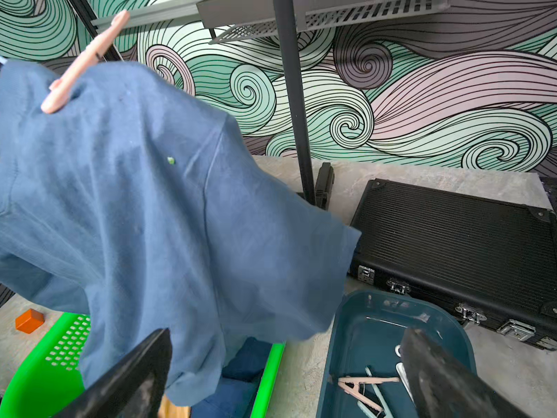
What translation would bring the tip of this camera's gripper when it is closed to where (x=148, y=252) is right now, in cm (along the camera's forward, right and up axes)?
(6.5, -9.1, 2.2)

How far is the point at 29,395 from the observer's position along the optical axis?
341 millimetres

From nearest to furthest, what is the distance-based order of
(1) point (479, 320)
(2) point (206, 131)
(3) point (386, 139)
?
(2) point (206, 131)
(1) point (479, 320)
(3) point (386, 139)

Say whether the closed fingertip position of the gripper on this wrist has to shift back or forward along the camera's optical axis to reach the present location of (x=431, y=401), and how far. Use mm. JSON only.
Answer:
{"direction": "back", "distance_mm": 17}

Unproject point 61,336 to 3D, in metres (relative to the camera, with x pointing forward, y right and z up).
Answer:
(0.387, -0.353, -0.193)

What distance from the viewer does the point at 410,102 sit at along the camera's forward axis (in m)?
0.53

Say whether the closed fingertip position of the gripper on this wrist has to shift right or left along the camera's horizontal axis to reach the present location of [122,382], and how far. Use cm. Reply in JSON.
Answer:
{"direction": "left", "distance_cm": 5.0}

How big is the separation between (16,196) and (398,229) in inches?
18.34

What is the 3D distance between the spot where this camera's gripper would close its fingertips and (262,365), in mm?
257

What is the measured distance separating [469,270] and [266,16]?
0.48m

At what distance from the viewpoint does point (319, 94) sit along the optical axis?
0.60m

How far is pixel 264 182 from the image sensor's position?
0.537ft

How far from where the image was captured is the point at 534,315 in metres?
0.29

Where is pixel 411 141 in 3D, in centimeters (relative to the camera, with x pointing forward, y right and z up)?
(58.2, 33.4, 15.7)

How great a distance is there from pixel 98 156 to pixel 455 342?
42.3 cm

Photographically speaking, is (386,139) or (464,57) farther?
(386,139)

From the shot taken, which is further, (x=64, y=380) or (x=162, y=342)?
(x=64, y=380)

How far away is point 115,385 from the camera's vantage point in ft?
0.23

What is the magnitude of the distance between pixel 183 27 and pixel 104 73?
0.60 meters

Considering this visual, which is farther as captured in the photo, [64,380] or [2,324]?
[2,324]

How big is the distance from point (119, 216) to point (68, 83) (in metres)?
0.09

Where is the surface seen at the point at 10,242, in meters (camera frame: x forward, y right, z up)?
(0.178, -0.200, -0.024)

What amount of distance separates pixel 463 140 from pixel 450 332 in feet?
1.39

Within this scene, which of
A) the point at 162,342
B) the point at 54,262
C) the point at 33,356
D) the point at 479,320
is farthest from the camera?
the point at 33,356

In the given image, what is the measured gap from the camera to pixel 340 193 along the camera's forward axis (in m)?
0.59

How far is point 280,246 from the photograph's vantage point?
0.555 feet

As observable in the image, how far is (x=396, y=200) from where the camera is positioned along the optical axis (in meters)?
0.46
